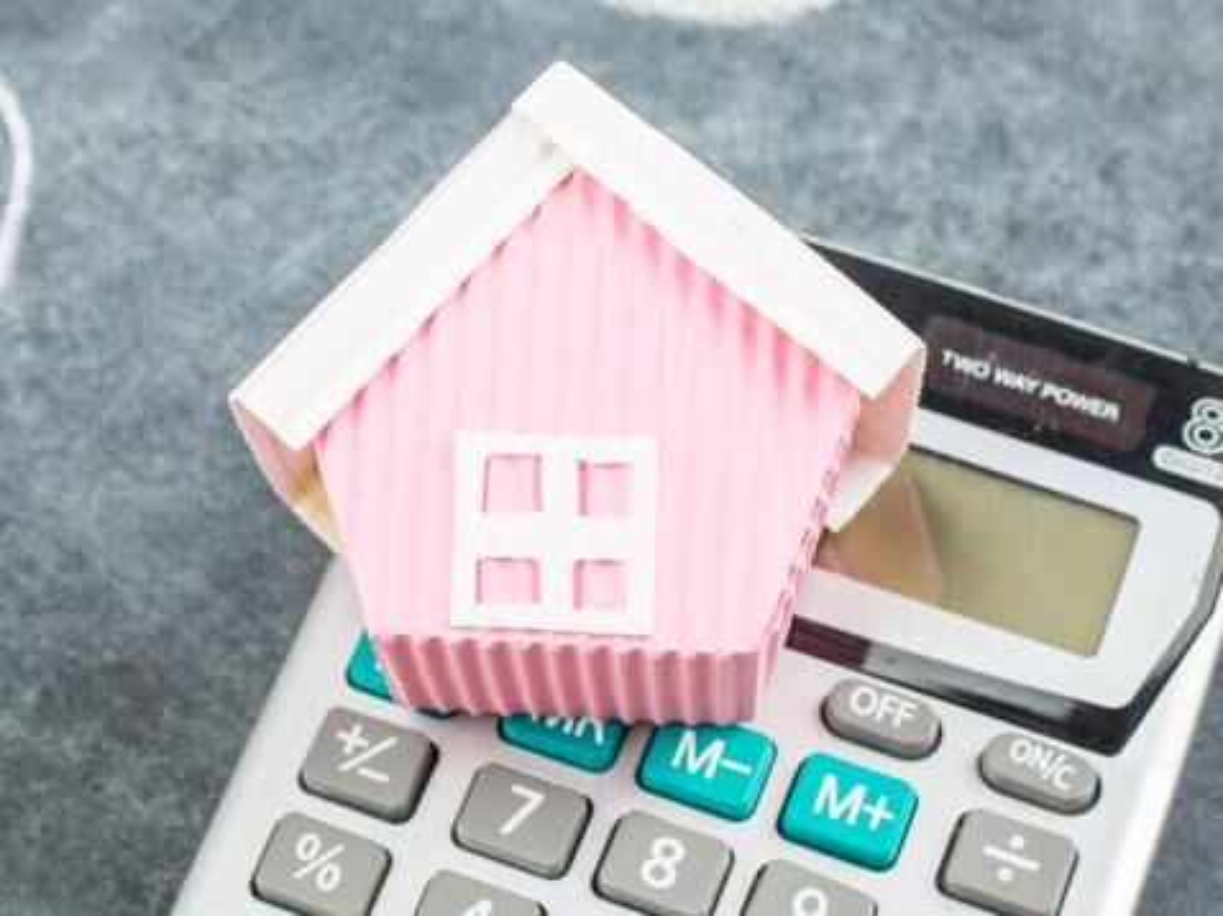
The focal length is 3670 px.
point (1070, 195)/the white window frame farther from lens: point (1070, 195)
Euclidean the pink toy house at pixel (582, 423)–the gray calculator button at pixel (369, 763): 5.4 cm
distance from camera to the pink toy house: 40.1 cm
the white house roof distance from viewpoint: 41.2 cm
